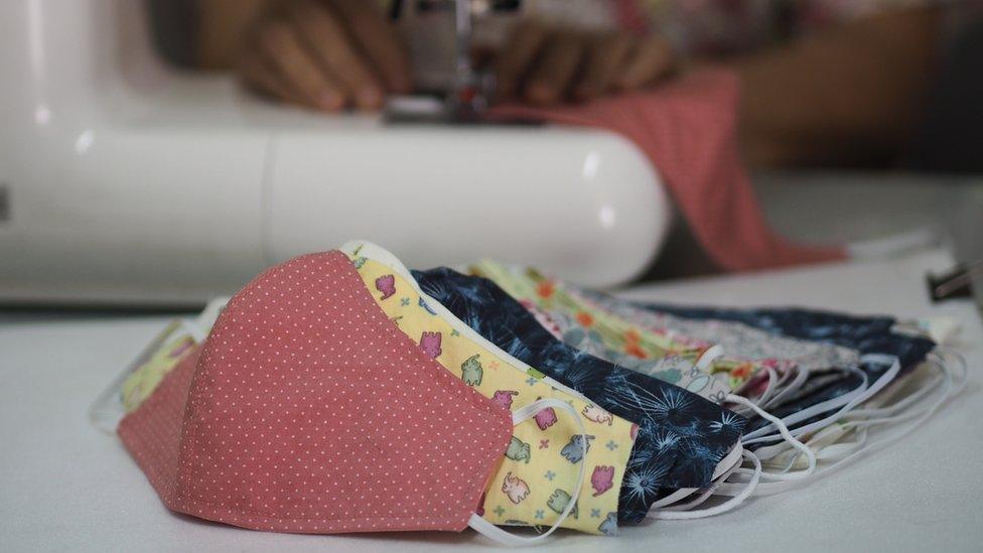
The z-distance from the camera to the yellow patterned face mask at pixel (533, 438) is 69 cm.
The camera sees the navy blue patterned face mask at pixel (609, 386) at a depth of 72 cm.
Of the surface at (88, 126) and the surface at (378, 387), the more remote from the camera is the surface at (88, 126).
